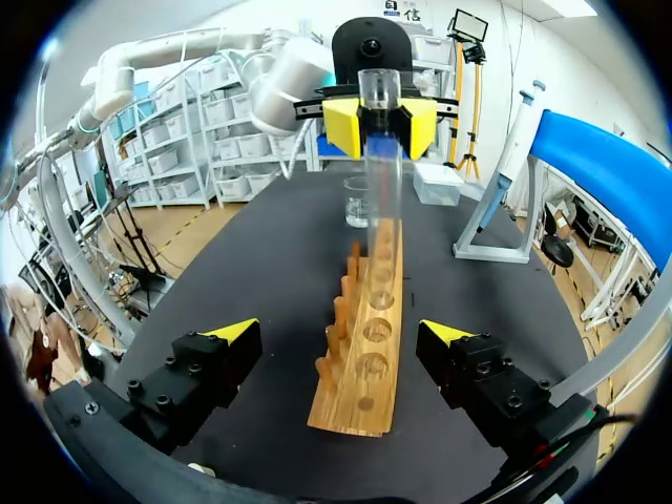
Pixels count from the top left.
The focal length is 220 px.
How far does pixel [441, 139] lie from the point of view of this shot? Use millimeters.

About 1861 mm.

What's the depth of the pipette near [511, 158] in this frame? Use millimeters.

Roughly 191 mm.

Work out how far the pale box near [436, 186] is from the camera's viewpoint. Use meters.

The pale box near [436, 186] sits about 0.466 m away.

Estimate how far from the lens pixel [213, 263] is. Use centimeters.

Pixel [213, 263] sits about 35.7 cm away.

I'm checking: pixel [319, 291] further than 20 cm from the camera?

yes

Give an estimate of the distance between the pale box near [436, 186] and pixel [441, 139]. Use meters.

I'd say 1.845 m.

